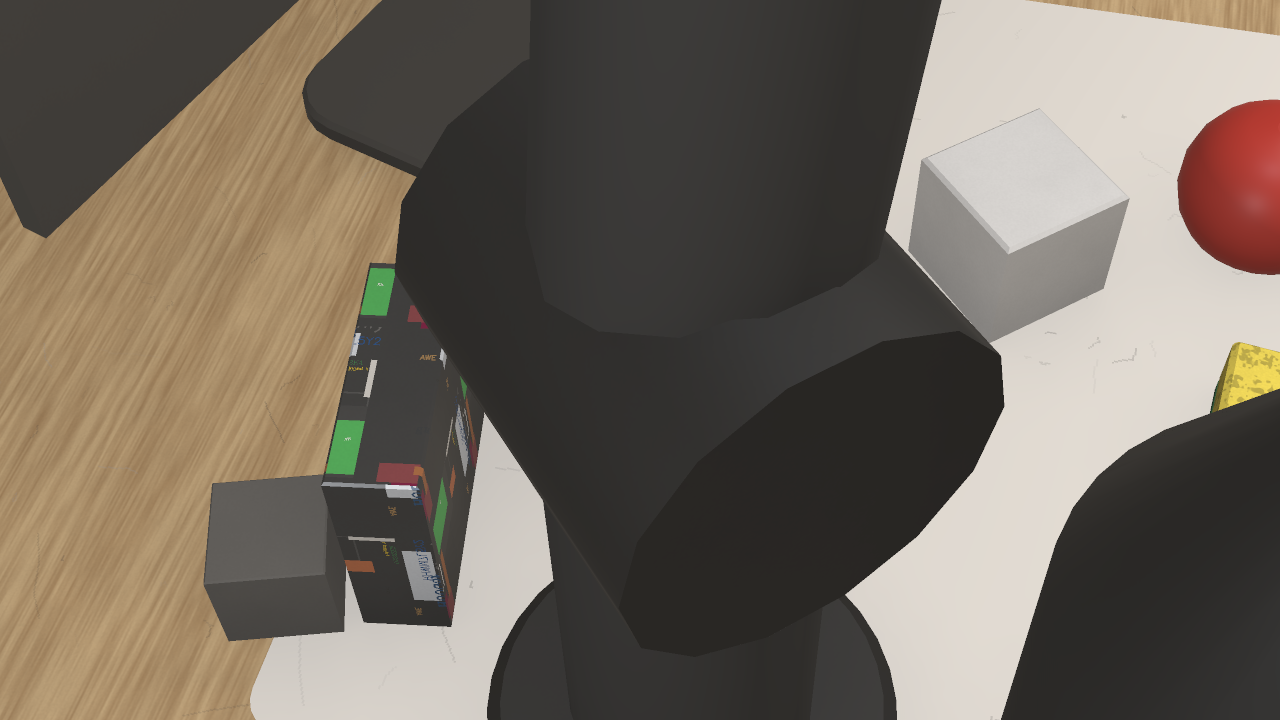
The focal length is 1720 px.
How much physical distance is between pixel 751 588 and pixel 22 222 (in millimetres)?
225

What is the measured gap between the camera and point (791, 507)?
31.7 cm

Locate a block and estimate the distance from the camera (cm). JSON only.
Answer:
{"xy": [1015, 224], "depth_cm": 55.8}

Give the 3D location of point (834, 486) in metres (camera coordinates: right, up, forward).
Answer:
(0.036, -0.024, 0.320)

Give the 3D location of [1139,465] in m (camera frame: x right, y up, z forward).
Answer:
(0.077, -0.016, 0.265)

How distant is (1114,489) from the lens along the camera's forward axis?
0.871 feet

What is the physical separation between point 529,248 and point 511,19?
38.4 centimetres

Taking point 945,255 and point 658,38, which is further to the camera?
point 945,255

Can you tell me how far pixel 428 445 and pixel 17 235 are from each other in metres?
0.24

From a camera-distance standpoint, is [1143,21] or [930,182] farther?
[1143,21]

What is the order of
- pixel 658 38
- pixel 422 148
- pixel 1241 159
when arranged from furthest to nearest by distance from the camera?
pixel 422 148 → pixel 1241 159 → pixel 658 38

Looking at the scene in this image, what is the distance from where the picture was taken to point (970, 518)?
0.55 metres

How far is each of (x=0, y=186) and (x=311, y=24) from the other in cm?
13.9

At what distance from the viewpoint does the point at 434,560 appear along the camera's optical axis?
49.7 cm

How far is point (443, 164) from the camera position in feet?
1.11

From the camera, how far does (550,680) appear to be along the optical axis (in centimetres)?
47.8

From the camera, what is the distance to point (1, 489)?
56.6 cm

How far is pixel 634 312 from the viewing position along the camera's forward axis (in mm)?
297
